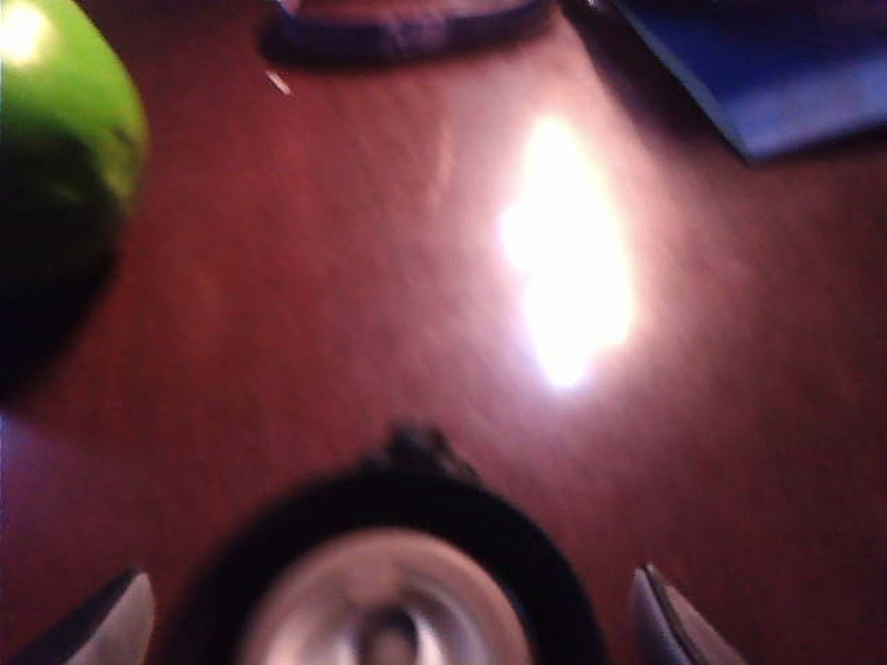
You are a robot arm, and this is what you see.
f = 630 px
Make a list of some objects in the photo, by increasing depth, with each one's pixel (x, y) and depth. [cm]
- green fruit: [74, 129]; 13.5 cm
- blue booklet: [775, 78]; 23.0 cm

